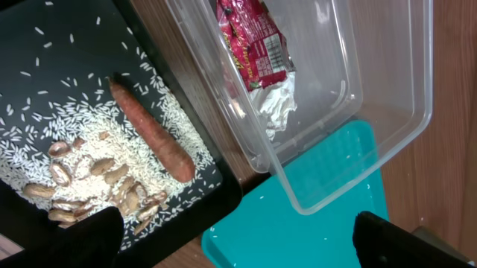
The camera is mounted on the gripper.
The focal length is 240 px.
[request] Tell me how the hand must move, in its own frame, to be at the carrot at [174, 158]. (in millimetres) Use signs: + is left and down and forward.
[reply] (+65, +58, +139)
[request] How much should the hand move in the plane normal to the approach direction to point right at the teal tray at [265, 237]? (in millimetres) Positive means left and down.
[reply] (-41, +236)
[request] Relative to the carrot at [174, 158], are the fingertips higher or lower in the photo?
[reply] Lower
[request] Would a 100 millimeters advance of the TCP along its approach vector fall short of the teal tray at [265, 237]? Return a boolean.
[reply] True
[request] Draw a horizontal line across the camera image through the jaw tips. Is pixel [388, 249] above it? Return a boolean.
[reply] False
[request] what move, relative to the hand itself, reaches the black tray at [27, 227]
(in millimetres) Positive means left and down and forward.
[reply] (+200, +106, +94)
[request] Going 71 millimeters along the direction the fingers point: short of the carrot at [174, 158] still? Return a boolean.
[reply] True
